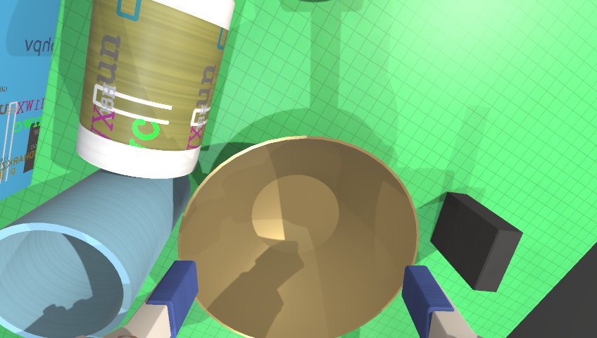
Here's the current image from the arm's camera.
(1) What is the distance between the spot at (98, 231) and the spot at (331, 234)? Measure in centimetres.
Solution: 15.1 cm.
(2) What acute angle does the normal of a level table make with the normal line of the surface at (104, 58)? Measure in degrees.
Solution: 26 degrees.
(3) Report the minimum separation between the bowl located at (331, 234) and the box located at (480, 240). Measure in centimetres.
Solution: 4.0 cm.
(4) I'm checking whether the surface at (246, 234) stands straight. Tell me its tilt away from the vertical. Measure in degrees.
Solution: 43 degrees.
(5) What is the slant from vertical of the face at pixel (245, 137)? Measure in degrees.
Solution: 90 degrees.
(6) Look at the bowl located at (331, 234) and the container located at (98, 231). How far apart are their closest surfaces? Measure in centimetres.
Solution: 0.5 cm.
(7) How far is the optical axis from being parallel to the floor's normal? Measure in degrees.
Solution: 20 degrees.
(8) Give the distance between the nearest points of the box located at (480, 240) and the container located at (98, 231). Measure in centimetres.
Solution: 18.2 cm.
